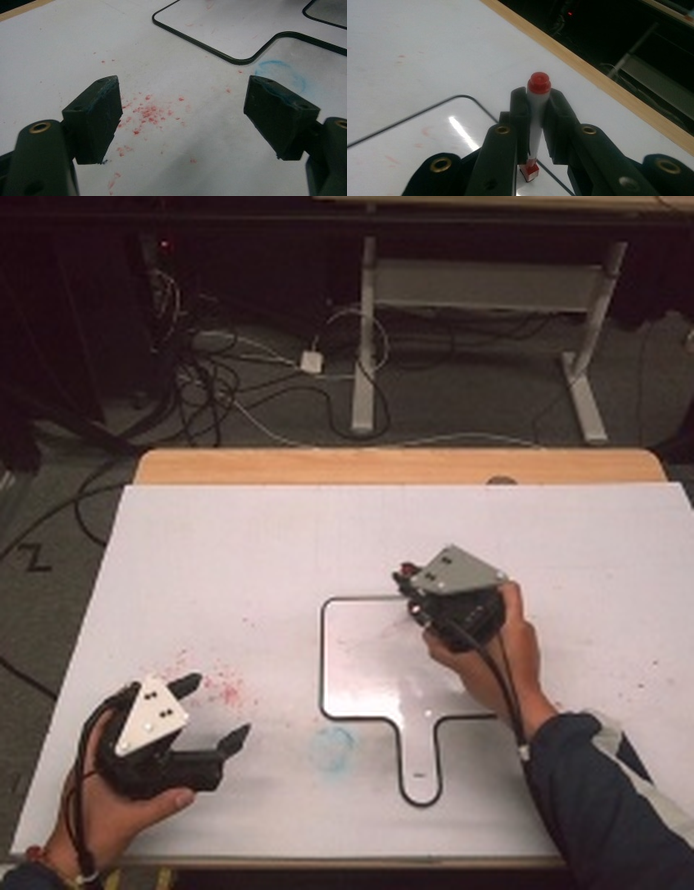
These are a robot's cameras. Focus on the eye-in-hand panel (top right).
Question: From where this photo was taken, how far away is the white marker at (536, 123)? [centimeters]
Answer: 9.7 centimetres.

Question: camera to pixel (627, 81) distance pls
[centimeters]
Answer: 144.1 centimetres.

Question: How far is pixel (586, 25) from where the picture was taken? [centimeters]
Answer: 158.2 centimetres.

